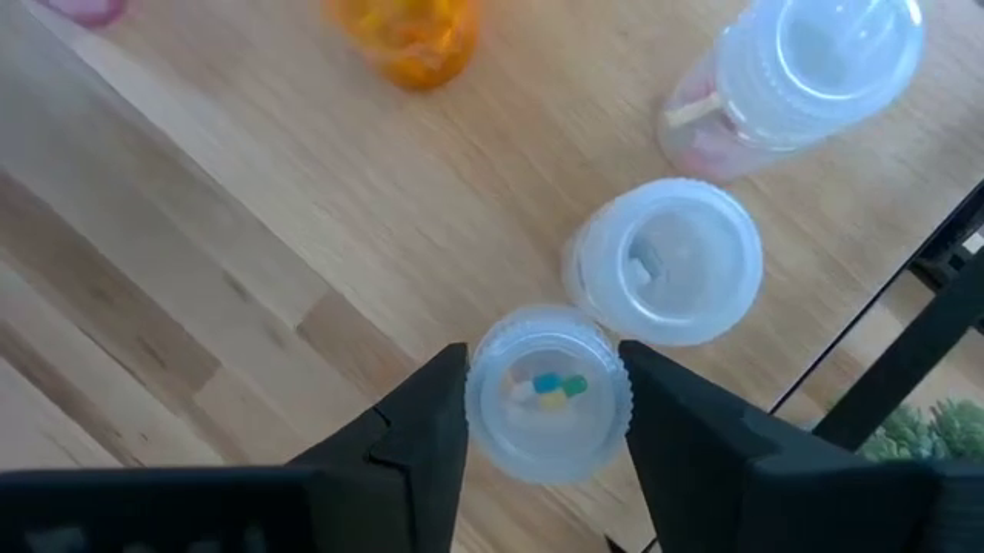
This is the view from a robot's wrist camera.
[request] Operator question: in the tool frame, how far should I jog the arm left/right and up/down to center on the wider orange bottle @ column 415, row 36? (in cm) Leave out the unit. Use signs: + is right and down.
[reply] -3.4, -7.0
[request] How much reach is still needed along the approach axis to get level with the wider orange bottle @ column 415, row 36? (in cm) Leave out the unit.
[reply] 5.4
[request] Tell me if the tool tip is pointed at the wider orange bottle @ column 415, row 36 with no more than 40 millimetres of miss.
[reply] No.
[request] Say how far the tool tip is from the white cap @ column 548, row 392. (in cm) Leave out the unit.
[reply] 1.2
